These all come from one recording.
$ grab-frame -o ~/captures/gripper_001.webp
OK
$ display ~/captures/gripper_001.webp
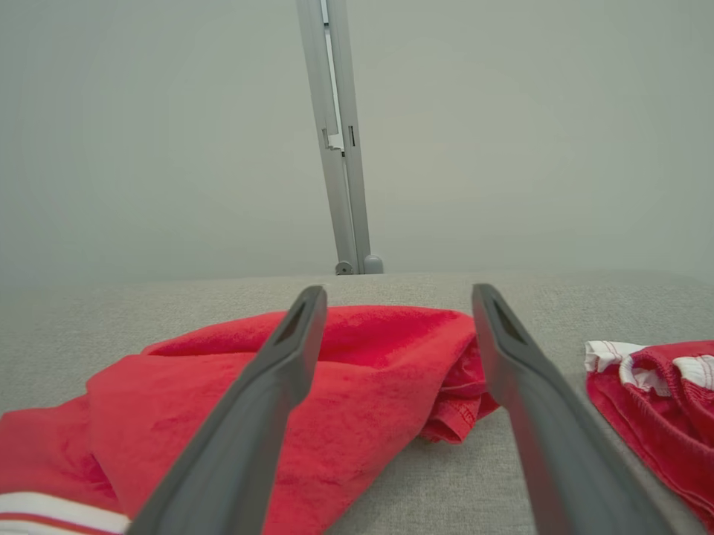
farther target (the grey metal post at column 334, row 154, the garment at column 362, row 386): The grey metal post
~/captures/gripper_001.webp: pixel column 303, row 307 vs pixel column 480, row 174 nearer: Pixel column 303, row 307
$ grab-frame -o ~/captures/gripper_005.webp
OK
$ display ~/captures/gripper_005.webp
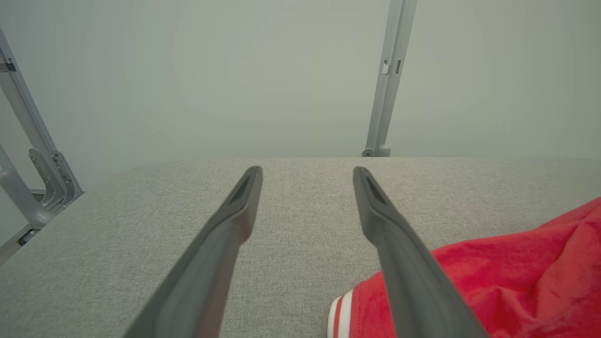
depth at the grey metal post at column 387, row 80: 63.6 centimetres
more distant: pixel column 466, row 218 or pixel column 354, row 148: Pixel column 354, row 148
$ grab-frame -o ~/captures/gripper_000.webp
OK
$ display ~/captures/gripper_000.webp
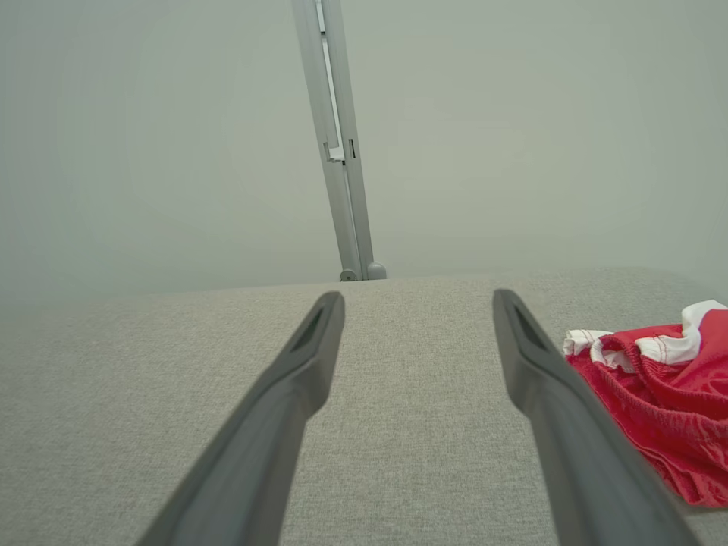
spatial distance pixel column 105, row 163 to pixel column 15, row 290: 46.4 centimetres
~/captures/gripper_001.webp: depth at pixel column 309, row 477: 18.4 centimetres
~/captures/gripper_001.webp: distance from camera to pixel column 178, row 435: 20.3 centimetres
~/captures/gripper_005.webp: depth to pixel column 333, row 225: 25.8 centimetres
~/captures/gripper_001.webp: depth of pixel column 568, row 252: 69.0 centimetres
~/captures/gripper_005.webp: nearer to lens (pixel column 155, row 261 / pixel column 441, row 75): Pixel column 155, row 261
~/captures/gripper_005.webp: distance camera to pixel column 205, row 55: 57.8 centimetres
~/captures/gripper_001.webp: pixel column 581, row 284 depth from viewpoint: 38.8 centimetres
